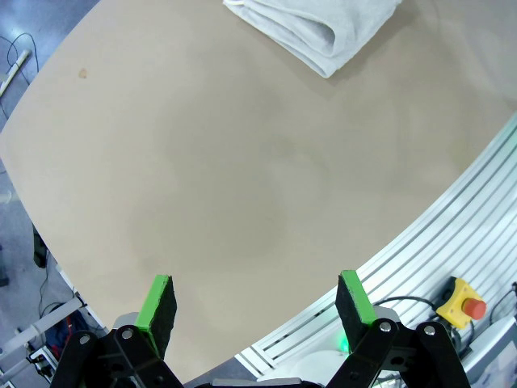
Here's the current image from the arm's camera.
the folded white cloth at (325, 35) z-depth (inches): 13.7
